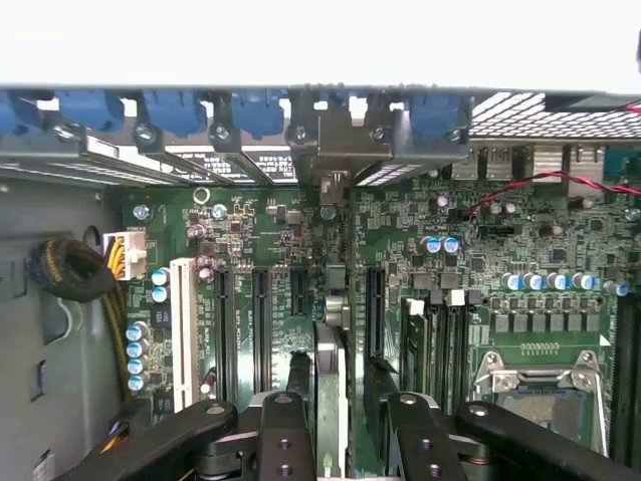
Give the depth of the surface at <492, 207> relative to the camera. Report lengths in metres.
0.206
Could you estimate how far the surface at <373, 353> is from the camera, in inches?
8.5
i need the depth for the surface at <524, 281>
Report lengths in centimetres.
21.7
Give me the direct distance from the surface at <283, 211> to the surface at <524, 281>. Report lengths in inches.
5.4
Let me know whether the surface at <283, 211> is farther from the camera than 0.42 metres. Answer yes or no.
no
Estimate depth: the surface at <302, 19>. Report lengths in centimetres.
6.2
